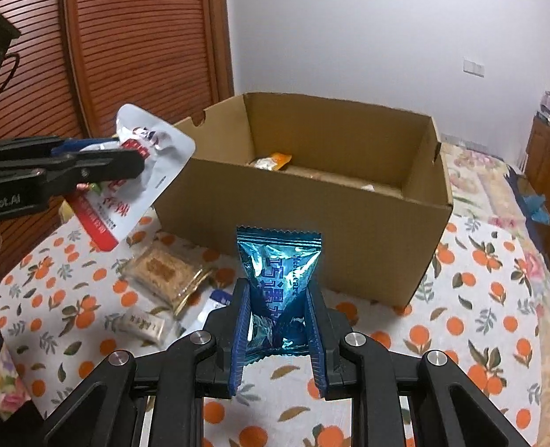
Which would the camera see as farther away: the spot at column 295, row 282 or the spot at column 302, row 375? Reply in plain English.
The spot at column 302, row 375 is the farther one.

Which would the camera see as farther away: the spot at column 276, row 18 or the spot at column 338, row 378? Reply in plain English.
The spot at column 276, row 18 is the farther one.

Which would the camera see as farther away: the spot at column 100, row 168 or the spot at column 149, row 133? Reply in plain English.
The spot at column 149, row 133 is the farther one.

How far away from the viewer does the spot at column 284, row 47 sit (centimetres)? Reply in plain English.
I'd estimate 184.2 cm.

What is the direct line distance between the spot at column 100, row 168 and the spot at column 295, row 282 (centimetres)? Reply in plain English.
12.0 cm or so.

